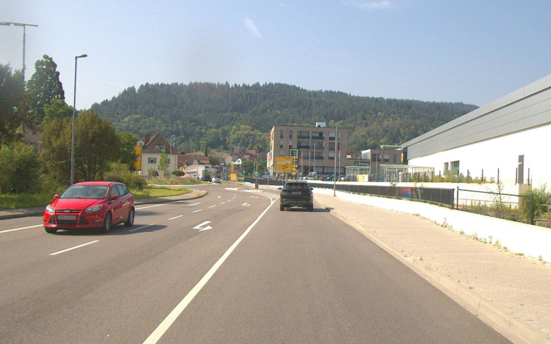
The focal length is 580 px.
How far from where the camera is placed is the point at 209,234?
1785 centimetres

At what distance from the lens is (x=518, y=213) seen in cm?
3488

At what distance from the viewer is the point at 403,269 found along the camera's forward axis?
1075cm

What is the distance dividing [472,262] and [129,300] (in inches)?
258

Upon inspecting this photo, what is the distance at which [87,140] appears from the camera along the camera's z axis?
42.1 m

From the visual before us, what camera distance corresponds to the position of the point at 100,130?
137 feet

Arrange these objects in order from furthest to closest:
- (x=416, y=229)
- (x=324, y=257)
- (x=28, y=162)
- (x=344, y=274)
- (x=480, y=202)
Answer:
(x=480, y=202) > (x=28, y=162) > (x=416, y=229) > (x=324, y=257) > (x=344, y=274)

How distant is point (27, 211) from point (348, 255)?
19717mm

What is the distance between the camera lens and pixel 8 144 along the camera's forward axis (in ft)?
105

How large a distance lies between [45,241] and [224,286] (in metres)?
8.51

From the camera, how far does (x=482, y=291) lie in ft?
26.0

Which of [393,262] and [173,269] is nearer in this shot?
[173,269]

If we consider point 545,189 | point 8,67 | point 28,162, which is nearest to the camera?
point 8,67

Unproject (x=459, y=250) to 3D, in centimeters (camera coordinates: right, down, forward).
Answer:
(428, 175, 1330)

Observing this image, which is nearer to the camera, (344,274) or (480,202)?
(344,274)

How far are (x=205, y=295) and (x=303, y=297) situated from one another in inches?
53.5

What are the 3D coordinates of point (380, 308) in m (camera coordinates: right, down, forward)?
(1.33, 1.65, 7.28)

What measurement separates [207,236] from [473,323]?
449 inches

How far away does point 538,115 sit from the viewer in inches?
1554

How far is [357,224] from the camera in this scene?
21.2m

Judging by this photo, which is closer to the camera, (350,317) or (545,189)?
(350,317)

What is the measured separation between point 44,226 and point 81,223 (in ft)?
13.1

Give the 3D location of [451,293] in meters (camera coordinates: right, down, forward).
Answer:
(2.54, 1.68, 8.27)
